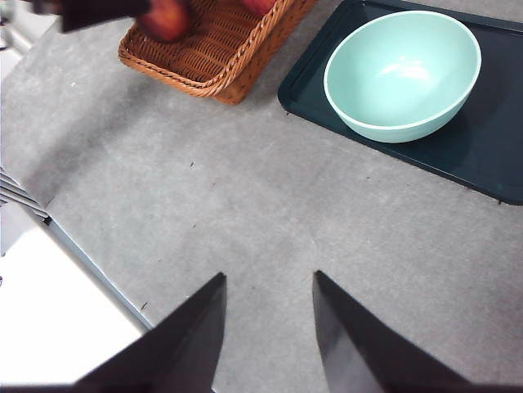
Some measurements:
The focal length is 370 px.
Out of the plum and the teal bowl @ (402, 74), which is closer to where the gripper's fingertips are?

teal bowl

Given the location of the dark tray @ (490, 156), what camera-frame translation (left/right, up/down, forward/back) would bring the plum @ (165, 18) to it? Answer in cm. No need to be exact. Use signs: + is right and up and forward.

[29, -16, -10]

